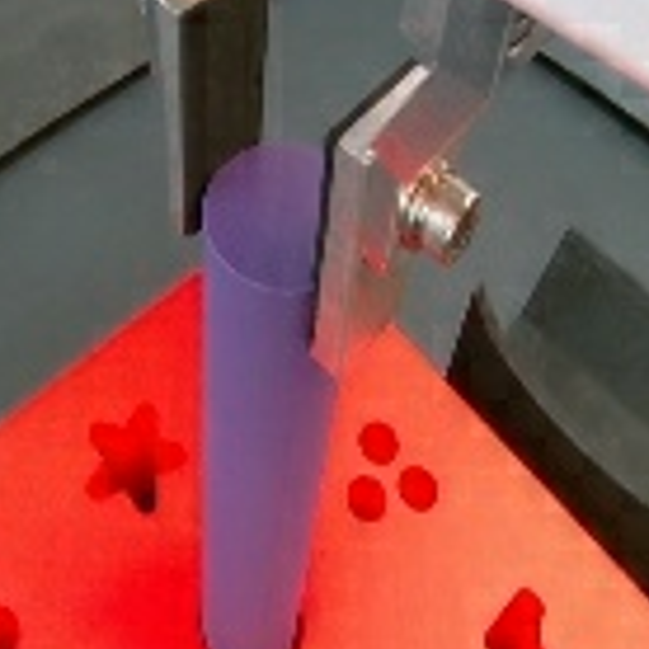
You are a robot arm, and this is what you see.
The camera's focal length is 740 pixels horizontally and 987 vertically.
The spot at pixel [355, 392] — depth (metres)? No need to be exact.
0.29 metres

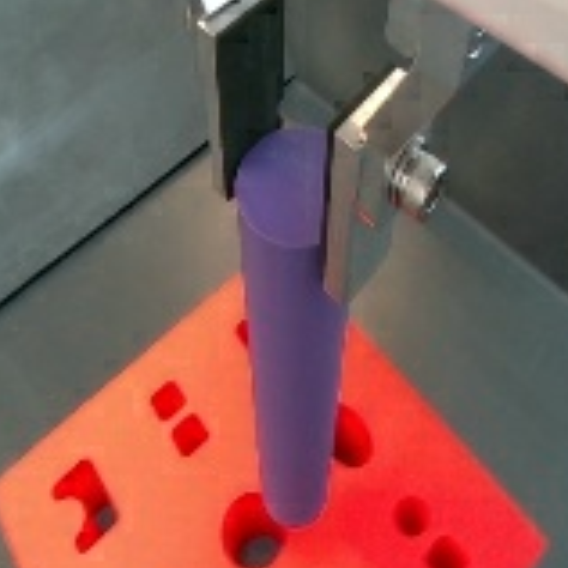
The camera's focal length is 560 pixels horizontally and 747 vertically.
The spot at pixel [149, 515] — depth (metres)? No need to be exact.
0.31 metres

